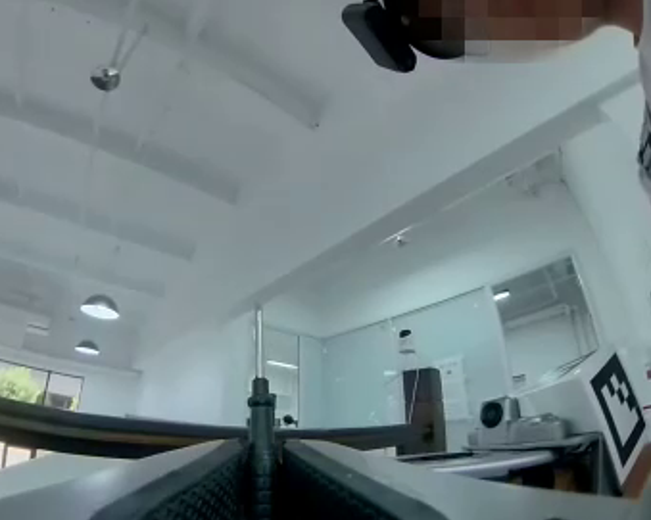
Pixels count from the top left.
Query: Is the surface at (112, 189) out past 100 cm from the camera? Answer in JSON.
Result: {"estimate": true}
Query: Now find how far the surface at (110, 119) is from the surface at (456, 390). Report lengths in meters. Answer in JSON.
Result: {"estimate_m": 5.402}
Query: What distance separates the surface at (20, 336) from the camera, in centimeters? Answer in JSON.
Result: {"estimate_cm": 428.5}
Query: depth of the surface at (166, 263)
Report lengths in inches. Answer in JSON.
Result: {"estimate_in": 199.8}
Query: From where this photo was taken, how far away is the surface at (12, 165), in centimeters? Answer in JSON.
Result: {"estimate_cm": 265.3}
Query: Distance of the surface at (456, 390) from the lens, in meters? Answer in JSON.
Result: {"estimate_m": 3.471}
